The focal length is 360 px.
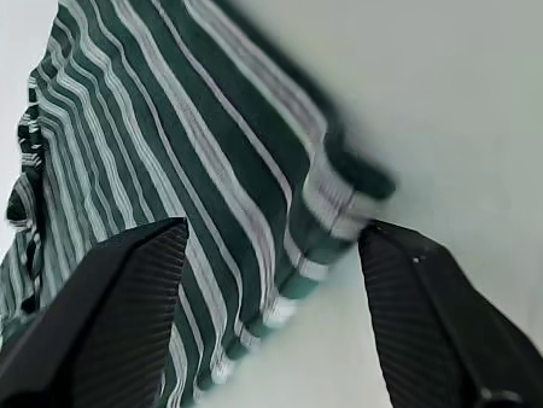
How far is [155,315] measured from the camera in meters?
0.08

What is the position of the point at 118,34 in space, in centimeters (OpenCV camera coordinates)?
(-9.4, -10.4, 23.1)

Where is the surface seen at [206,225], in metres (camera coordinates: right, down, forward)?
(-0.027, 0.009, 0.151)

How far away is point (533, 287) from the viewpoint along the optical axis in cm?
7.9

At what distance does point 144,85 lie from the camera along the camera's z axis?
0.20 metres

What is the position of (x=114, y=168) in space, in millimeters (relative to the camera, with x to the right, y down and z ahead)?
(-98, -22, 232)

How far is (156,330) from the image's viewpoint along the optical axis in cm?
7.9

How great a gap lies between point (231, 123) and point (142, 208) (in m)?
0.09

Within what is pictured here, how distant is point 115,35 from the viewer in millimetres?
234

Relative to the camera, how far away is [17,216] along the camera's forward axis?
39.1cm

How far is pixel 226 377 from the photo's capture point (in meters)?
0.14

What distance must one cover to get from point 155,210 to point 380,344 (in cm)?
13.9

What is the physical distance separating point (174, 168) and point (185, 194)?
1.6 centimetres

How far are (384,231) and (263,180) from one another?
0.05 m

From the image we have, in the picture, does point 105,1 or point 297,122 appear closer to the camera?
point 297,122

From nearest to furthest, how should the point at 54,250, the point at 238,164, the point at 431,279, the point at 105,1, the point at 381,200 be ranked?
the point at 431,279 → the point at 381,200 → the point at 238,164 → the point at 105,1 → the point at 54,250

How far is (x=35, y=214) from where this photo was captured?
37.5 cm

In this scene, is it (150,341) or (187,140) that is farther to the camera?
(187,140)

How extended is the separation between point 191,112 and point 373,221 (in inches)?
4.12

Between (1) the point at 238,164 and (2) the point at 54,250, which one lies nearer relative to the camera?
(1) the point at 238,164

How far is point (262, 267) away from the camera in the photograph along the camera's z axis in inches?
4.76

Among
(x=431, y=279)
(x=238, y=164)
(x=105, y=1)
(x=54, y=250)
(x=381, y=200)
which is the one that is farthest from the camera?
(x=54, y=250)

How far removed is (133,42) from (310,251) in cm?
18.0
